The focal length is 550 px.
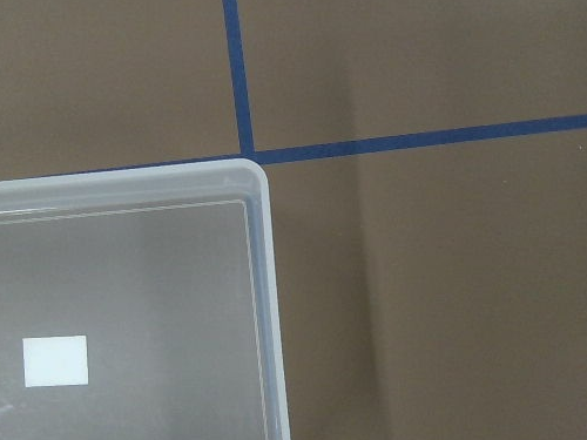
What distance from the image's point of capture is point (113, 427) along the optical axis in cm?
38.7

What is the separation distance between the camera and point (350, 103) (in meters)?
0.398

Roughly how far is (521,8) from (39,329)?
41.8 cm

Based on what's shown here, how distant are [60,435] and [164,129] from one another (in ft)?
0.770

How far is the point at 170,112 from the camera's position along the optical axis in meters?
0.392

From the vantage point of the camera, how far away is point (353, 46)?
399mm

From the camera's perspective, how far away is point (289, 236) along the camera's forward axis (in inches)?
15.57

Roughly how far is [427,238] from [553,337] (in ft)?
0.388

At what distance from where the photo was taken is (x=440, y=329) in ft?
1.312

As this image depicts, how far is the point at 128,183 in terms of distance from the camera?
31.7 cm

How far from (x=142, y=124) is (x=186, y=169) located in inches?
4.67

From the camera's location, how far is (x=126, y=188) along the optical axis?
1.147 feet

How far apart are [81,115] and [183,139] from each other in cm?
7.5

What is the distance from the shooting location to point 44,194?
328 millimetres

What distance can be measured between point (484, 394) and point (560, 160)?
0.592 feet

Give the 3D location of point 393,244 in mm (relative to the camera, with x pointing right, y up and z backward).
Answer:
(73, -18, -399)

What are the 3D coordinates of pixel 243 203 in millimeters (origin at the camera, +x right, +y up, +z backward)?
(-36, 12, -393)

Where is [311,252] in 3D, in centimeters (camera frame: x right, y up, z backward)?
(1.3, -2.4, -39.6)
